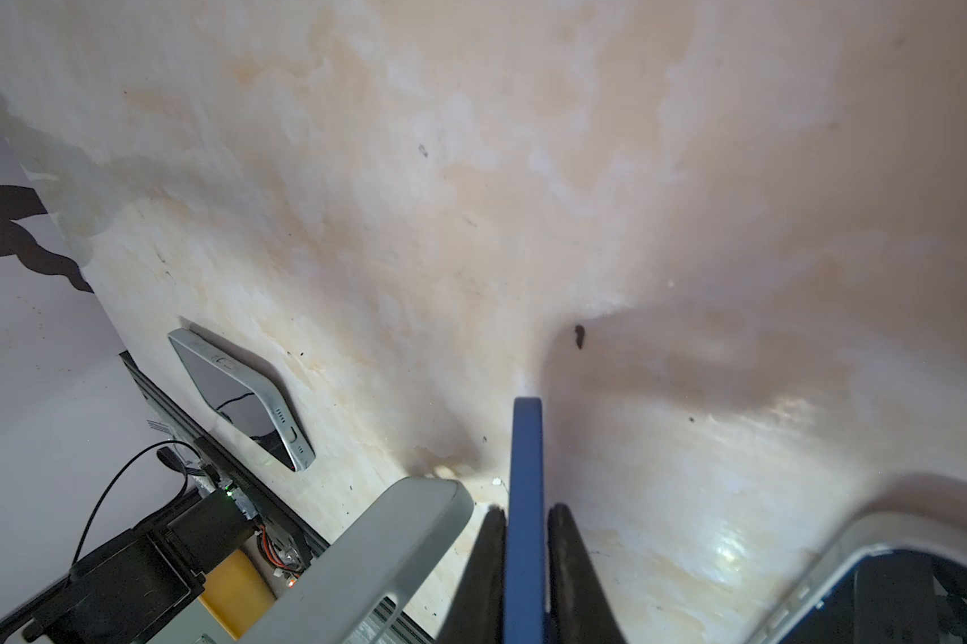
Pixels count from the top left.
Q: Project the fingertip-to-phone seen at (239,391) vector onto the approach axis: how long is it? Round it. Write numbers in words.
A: fourteen centimetres
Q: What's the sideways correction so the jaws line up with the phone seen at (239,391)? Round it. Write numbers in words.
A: twenty centimetres left
